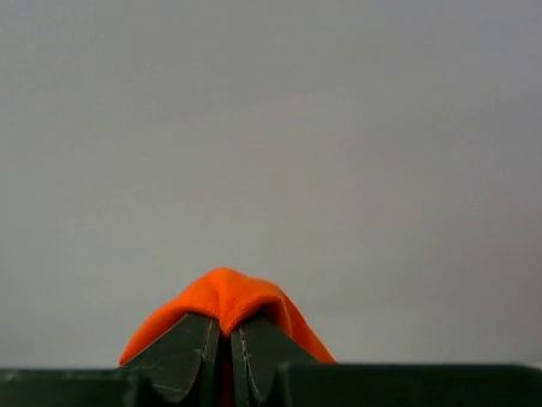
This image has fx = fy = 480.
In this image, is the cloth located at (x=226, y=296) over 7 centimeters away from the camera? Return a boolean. true
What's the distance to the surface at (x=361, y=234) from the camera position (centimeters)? 63.6 centimeters
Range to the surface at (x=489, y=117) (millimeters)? 557 millimeters
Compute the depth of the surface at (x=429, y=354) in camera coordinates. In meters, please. 0.724 meters
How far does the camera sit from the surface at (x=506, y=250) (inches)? 25.0 inches
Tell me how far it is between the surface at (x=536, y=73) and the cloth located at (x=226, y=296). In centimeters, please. 53.5 centimeters
